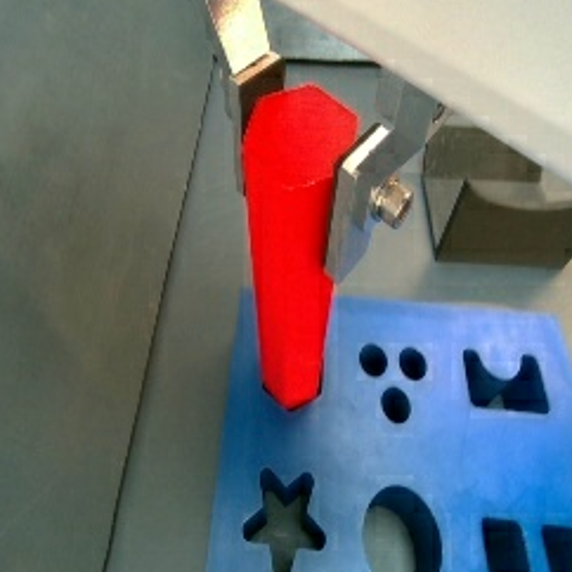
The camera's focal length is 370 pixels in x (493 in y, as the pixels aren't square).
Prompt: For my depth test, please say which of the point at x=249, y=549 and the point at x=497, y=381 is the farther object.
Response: point at x=497, y=381

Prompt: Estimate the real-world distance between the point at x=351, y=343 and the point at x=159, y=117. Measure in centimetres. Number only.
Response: 27.0

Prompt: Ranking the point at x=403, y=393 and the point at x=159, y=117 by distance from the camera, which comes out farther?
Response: point at x=159, y=117

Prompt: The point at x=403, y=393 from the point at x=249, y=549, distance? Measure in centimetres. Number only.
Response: 12.0

